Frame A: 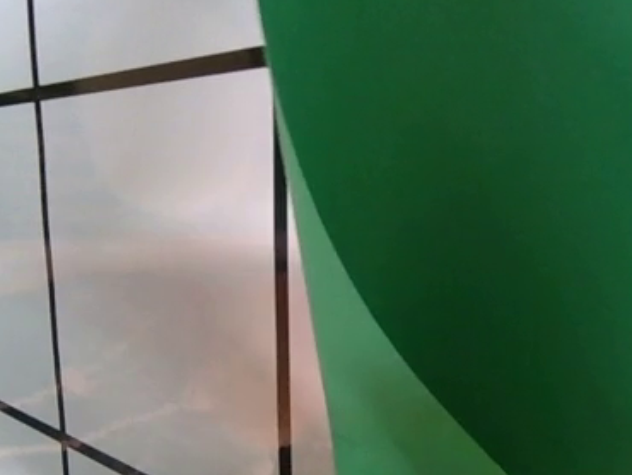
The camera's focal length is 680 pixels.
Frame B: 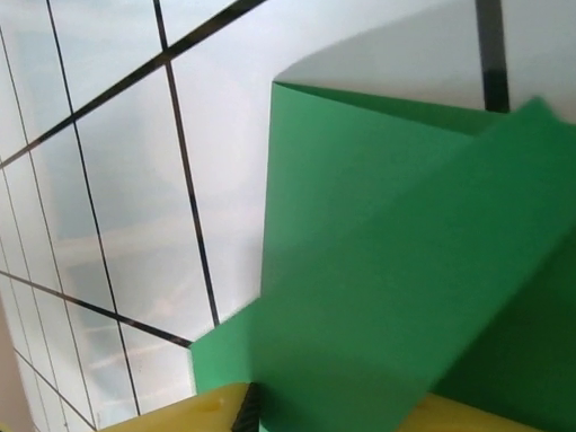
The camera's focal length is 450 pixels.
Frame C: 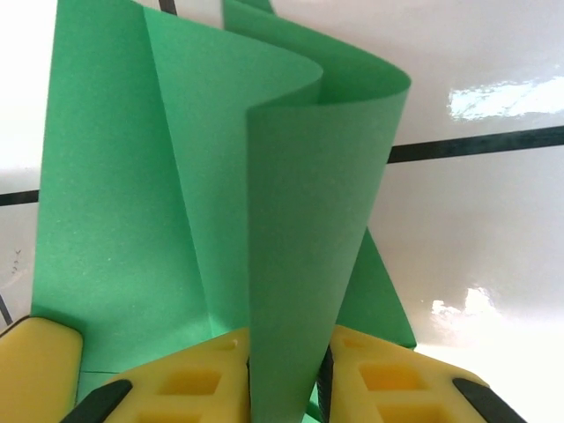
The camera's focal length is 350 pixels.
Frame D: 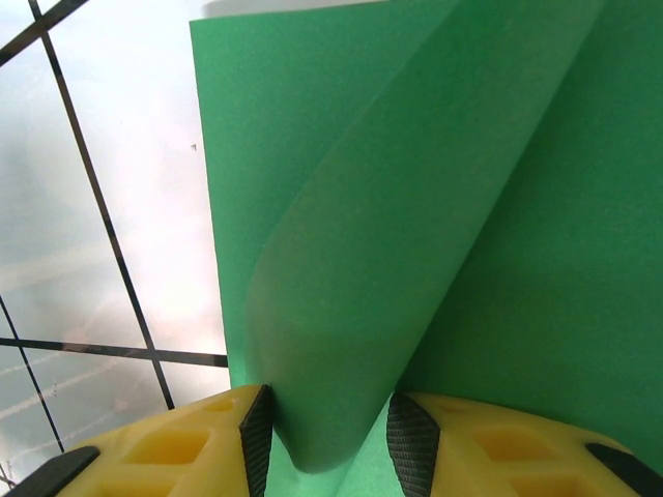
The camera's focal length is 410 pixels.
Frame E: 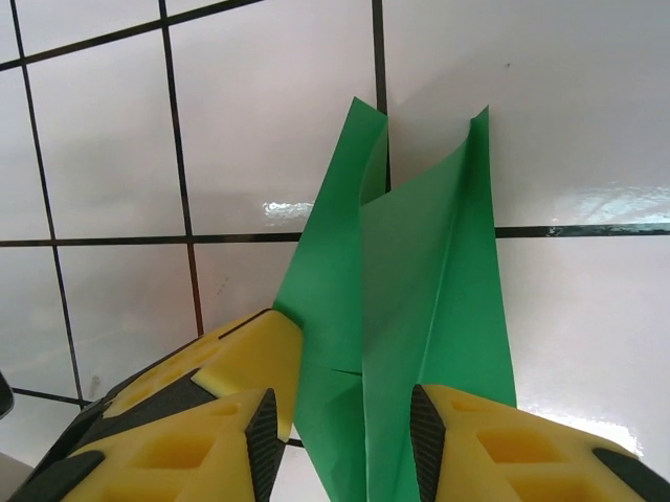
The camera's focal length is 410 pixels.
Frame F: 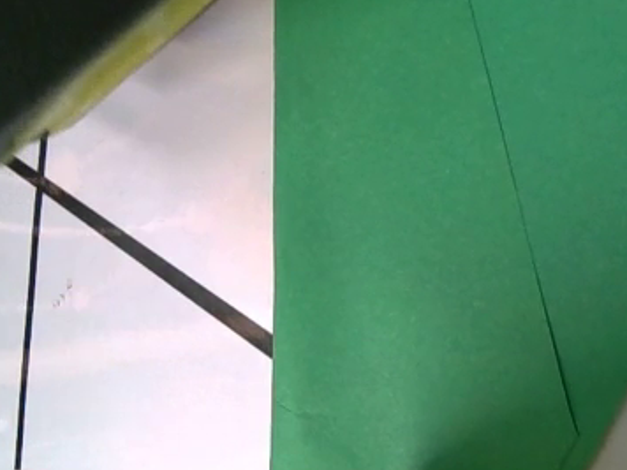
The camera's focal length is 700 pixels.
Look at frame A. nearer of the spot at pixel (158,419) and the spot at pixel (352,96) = The spot at pixel (352,96)
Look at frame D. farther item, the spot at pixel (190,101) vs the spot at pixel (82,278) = The spot at pixel (82,278)
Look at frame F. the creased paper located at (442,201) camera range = 8.6 centimeters
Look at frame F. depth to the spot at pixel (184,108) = 13.0 centimeters
